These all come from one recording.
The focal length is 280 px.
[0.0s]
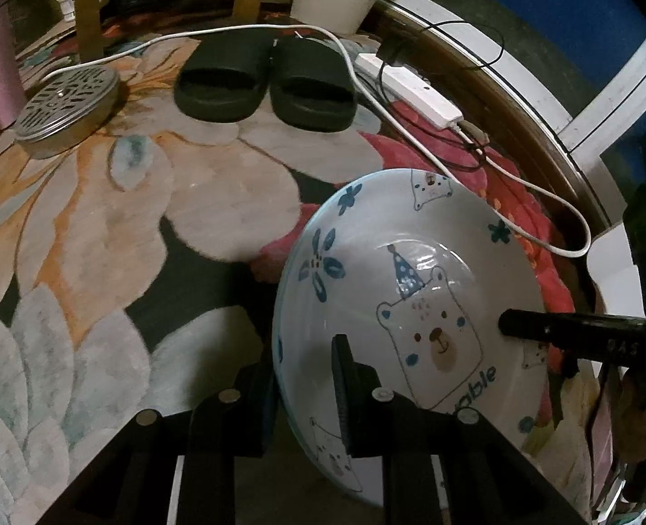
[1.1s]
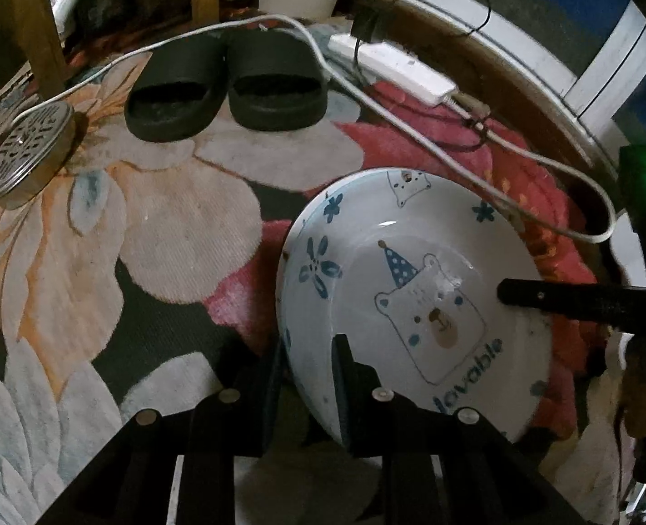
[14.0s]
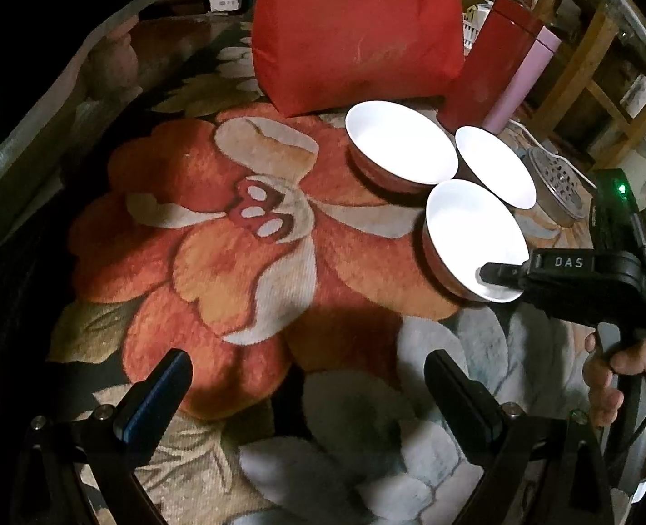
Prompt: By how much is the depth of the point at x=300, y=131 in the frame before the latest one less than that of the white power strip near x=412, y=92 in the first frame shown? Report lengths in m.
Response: 0.109 m

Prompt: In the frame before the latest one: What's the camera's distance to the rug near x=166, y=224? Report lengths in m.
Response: 0.179 m

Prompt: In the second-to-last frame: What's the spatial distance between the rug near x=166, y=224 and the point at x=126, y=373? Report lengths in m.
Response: 0.107 m

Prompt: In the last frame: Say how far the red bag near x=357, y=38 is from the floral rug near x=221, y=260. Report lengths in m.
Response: 0.244 m

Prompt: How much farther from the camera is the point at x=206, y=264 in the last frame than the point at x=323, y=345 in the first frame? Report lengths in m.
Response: 0.071 m

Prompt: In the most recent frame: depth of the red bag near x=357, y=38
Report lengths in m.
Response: 0.208 m

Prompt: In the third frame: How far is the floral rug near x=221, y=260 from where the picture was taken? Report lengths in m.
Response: 0.203 m

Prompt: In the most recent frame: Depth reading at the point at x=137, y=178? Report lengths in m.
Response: 0.220 m

